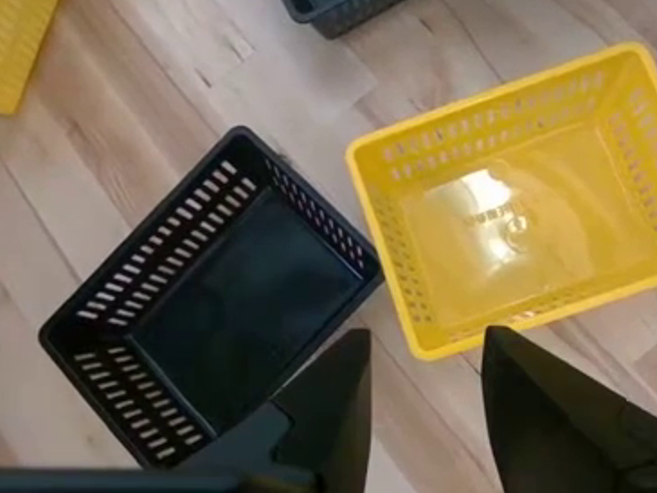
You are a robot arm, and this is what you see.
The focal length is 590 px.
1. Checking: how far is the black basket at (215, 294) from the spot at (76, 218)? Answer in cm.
10.7 cm
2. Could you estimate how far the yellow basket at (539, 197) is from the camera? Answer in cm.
32.2 cm
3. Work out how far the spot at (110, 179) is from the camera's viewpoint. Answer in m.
0.383 m
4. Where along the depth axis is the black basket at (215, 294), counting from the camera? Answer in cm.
35.3 cm
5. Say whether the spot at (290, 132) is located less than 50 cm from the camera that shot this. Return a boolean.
true
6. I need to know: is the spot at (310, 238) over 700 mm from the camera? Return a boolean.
false
